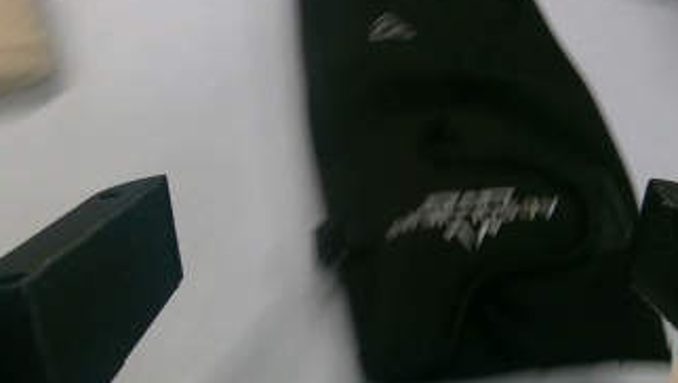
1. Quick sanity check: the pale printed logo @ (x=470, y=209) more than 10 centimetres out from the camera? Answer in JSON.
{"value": true}
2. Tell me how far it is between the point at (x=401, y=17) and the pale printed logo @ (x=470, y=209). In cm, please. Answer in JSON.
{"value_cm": 9.4}
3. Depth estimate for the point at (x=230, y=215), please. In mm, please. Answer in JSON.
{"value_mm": 164}
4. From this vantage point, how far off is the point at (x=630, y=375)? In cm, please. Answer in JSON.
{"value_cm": 14.6}
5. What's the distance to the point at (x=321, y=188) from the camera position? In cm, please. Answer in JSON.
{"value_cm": 16.9}
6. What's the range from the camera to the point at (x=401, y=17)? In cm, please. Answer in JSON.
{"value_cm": 19.6}
